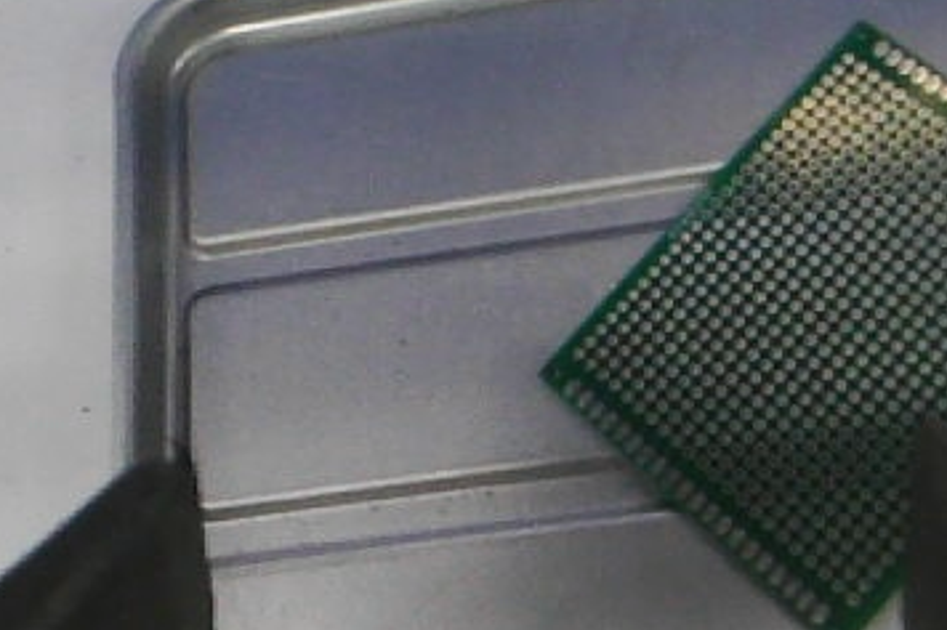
How far to the side of the end effector does the grey ridged tray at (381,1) lie? Something like 31 mm left.
Distance of the green circuit board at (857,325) from the gripper fingertips? Roughly 100 mm.
gripper pushed 200 mm where it points... still short of the grey ridged tray? (yes/no) No
